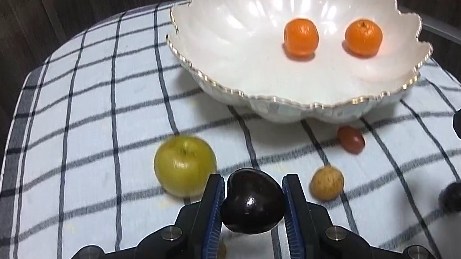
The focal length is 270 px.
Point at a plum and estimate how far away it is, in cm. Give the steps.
Position in the image: (253, 207)
Opposite edges: (247, 234), (262, 171)
Apparent span = √((262 - 247)² + (234 - 171)²) = 65 px
Actual span ≈ 2.7 cm
Depth = focal length · actual span / apparent span = 270 · 2.7 / 65 = 11.2 cm
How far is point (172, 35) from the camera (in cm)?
25.0
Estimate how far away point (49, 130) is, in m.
0.250
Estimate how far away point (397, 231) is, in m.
0.180
